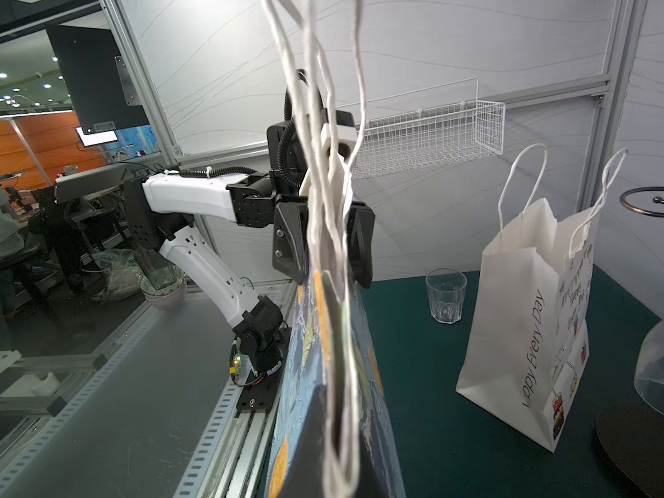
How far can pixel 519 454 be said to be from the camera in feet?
1.35

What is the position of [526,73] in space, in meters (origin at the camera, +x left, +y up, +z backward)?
(-0.409, 0.346, -0.590)

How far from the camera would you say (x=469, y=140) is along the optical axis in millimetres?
640

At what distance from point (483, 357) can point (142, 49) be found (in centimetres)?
92.1

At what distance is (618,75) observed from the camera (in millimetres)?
565

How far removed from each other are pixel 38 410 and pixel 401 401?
2.465 ft

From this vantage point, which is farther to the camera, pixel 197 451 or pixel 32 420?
pixel 32 420

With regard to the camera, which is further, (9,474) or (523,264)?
(9,474)

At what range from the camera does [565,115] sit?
62.2 cm

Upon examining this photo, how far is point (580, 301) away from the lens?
0.42 m

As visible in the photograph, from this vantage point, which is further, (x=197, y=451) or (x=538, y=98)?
(x=538, y=98)

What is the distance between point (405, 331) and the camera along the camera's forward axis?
2.094ft

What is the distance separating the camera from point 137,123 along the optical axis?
75.9 centimetres

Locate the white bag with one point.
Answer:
(523, 324)

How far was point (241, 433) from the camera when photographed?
495 mm

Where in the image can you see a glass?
(445, 295)

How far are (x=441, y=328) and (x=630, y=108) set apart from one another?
1.844 feet

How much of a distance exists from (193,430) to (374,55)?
2.572 feet

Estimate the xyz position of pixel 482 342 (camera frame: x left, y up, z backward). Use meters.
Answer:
(-0.229, -0.132, -0.435)
